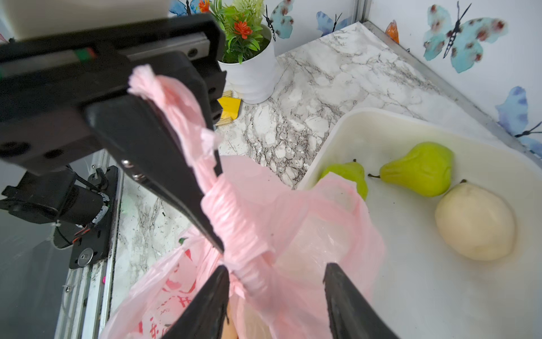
The white tray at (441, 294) is positioned to the gripper's right.
The gripper-frame move from the fingertips to the flower pot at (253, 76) is 4.3 cm to the left, 7.1 cm up and 36.2 cm forward.
The distance from the fingertips to the green pear at (420, 172) is 26.8 cm.
